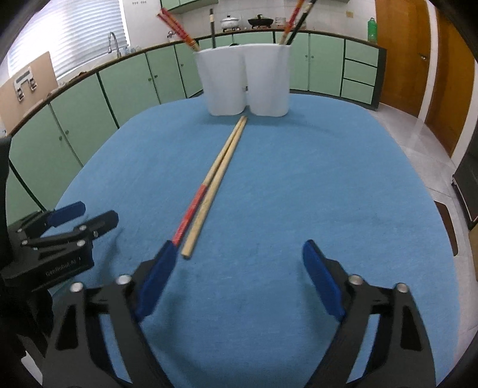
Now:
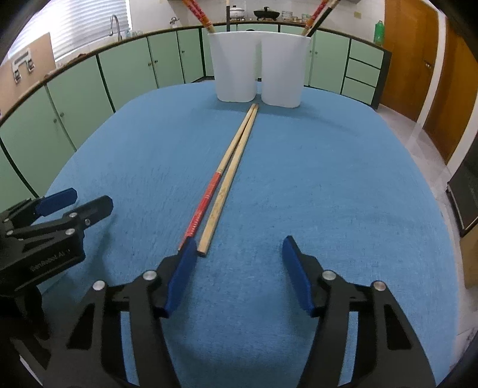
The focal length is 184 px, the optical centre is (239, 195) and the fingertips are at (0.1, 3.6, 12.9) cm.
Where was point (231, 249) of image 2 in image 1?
[213, 252]
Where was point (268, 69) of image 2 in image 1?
[253, 81]
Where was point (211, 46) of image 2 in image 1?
[197, 64]
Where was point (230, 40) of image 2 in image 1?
[214, 57]
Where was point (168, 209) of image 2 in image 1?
[160, 219]
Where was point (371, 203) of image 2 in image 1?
[355, 205]
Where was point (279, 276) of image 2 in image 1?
[255, 277]
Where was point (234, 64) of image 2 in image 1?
[221, 79]
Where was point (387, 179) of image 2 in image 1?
[375, 180]
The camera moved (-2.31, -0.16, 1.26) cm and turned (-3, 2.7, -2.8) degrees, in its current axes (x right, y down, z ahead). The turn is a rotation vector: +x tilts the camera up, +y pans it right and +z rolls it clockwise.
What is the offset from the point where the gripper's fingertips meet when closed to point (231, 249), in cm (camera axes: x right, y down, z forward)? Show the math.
Same point in image 1: (213, 252)
Lens distortion: small
Corrected for the turn = (213, 252) rotated by (3, -2.7, 2.8) degrees = (202, 240)
Disparity in x = 202 - 231 = -29 px
Pixels from centre = 202 - 239 = -37 px
Depth = (focal length · move right - pixels from centre · move ahead) / disparity = (184 · (-2.31) - (-37) · 1.26) / (-29) = (-425.04 - (-46.62)) / (-29) = -378.42 / (-29) = 13.0 cm
Right of the camera ≈ -0.6 cm
Down from the camera ≈ 4.0 cm
Offset = (right, down, depth) - fingertips = (-0.6, 4.0, 13.0) - (0.1, 3.6, 12.9) = (-0.7, 0.4, 0.1) cm
Between the fingers? yes
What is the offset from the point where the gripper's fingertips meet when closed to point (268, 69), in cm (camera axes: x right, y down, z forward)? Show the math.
Same point in image 1: (253, 81)
Lens distortion: too large to triangulate
Depth by eye ≈ 21.9 cm
Right of the camera ≈ 4.3 cm
Down from the camera ≈ -18.3 cm
Offset = (right, down, depth) - fingertips = (4.3, -18.3, 21.9) - (0.1, 3.6, 12.9) = (4.2, -21.9, 9.0) cm
Between the fingers? no
